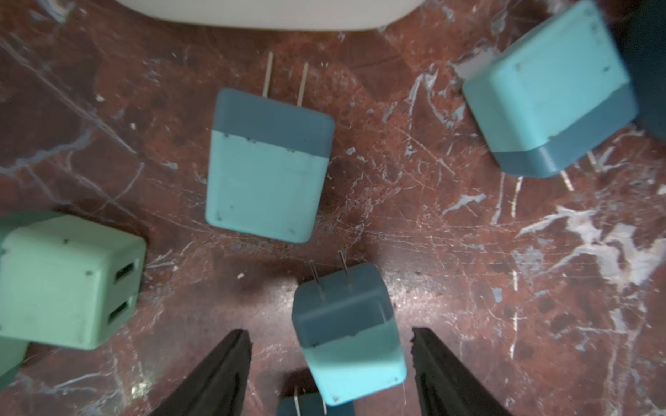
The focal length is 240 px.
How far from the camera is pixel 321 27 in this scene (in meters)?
0.089

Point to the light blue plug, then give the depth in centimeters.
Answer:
[267, 178], 8.3 centimeters

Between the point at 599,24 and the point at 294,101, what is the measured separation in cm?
11.1

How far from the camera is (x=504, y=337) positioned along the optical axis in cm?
13.6

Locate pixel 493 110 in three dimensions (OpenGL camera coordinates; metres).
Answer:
(0.063, 0.036, -0.094)

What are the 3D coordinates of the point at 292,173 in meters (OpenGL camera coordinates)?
(-0.014, 0.011, -0.083)

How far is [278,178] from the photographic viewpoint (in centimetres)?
8.3

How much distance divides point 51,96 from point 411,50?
15.1cm

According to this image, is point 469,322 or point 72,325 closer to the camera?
point 72,325

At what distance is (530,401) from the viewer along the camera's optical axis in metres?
0.146

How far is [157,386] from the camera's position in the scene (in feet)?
0.411

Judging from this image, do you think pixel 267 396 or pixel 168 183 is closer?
pixel 168 183

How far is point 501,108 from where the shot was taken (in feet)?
0.297

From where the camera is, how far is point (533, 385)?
0.472ft

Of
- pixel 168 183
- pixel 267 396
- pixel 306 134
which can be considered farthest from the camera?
pixel 267 396

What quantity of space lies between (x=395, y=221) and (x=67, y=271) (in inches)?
5.13

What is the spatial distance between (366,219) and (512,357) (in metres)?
0.117

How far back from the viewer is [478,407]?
0.059 metres
